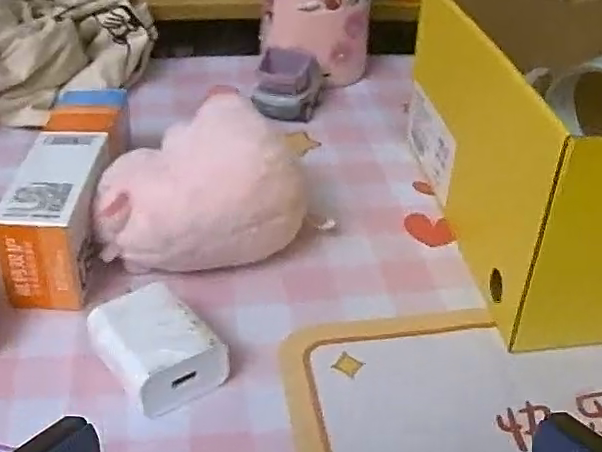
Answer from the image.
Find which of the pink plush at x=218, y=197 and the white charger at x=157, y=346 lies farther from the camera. the pink plush
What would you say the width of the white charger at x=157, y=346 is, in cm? 4.3cm
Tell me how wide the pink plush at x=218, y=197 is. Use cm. 9.8cm
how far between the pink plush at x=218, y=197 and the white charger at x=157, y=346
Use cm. 8.1cm
